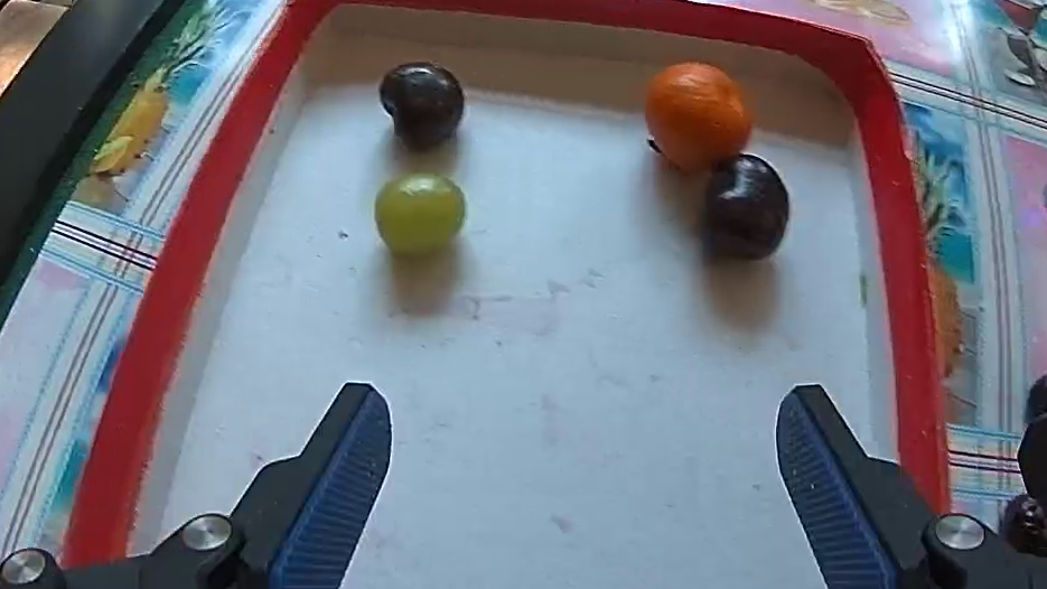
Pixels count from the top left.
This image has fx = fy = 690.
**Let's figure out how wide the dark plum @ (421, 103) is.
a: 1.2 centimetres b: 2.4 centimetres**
b

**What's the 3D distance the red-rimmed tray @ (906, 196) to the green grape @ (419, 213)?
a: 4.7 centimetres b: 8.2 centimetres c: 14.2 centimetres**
c

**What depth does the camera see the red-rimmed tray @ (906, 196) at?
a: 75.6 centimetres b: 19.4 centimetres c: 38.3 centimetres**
b

